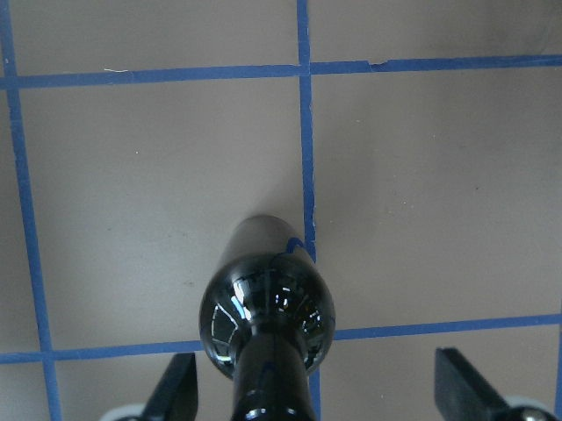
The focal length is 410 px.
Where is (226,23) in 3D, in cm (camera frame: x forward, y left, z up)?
(33.3, 4.8, 15.2)

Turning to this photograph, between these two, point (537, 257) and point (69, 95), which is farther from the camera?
point (537, 257)

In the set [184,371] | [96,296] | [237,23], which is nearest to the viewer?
[184,371]

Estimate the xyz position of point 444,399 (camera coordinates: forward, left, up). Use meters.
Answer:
(0.138, -0.054, -0.066)

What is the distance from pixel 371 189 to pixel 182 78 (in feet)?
0.615

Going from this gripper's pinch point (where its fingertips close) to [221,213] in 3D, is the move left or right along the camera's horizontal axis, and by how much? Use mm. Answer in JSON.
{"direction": "left", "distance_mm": 67}

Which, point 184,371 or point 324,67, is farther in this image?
point 324,67

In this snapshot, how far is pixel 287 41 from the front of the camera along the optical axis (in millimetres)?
338

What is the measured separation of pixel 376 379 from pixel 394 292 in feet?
0.287

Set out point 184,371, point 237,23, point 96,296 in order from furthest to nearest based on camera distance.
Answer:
point 96,296 > point 237,23 > point 184,371

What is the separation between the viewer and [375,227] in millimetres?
366

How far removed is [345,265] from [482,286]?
0.434ft

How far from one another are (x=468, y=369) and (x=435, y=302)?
0.877ft

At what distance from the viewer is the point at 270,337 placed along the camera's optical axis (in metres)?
0.175

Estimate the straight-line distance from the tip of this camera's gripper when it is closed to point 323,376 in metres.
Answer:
0.246

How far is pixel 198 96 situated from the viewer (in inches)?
13.39

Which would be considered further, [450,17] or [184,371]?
[450,17]

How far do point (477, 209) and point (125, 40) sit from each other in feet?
1.105

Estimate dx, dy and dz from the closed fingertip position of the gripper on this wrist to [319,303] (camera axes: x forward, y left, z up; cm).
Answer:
(4.9, -0.6, 1.1)

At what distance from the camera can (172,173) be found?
348 mm

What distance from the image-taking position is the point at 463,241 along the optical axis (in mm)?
372

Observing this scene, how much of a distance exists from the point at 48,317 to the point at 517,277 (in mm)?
431

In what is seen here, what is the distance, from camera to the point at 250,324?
187 mm

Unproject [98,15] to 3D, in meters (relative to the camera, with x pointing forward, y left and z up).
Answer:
(0.326, 0.151, 0.156)

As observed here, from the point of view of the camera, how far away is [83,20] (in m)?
0.326

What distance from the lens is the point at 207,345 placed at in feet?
0.666

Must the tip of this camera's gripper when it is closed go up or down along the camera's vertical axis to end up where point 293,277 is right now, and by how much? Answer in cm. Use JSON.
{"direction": "up", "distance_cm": 2.4}
